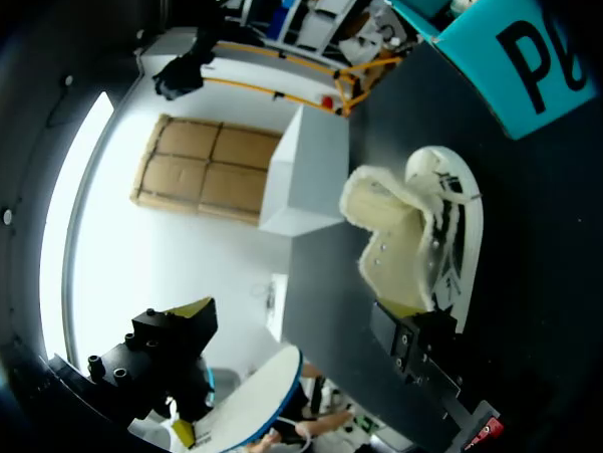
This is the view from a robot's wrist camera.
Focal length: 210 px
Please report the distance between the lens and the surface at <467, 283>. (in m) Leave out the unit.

0.162

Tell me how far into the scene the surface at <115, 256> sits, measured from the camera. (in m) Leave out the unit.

1.185

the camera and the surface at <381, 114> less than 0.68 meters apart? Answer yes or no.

yes

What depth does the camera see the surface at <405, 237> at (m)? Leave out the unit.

0.222

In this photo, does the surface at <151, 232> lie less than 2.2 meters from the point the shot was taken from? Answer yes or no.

yes

